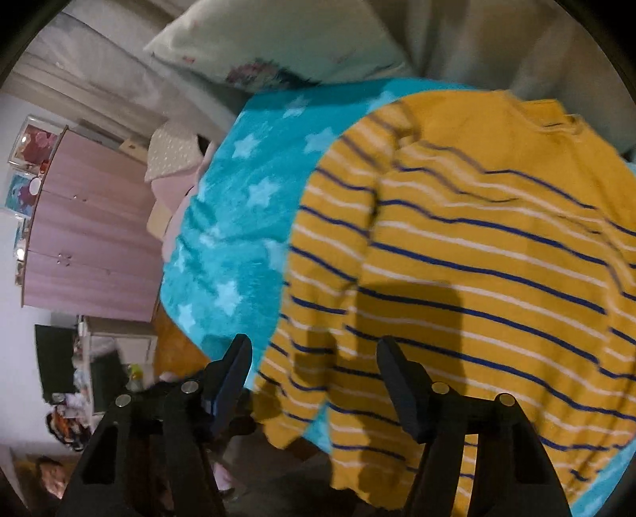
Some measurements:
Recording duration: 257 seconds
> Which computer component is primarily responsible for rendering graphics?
The graphics processing unit
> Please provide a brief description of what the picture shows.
A black gripper is positioned above a yellow striped garment laid on a bright blue bed covering in a bedroom, with furniture visible at the left.
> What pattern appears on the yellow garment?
The yellow garment has alternating dark blue and white stripes.
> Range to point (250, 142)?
It's roughly 368 mm from the lens.
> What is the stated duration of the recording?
The stated duration of the recording is 257 seconds.
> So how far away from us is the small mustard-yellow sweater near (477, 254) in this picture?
The camera is 172 mm from the small mustard-yellow sweater near (477, 254).
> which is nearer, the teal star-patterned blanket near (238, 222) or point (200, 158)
The teal star-patterned blanket near (238, 222).
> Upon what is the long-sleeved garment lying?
A blue bed covering
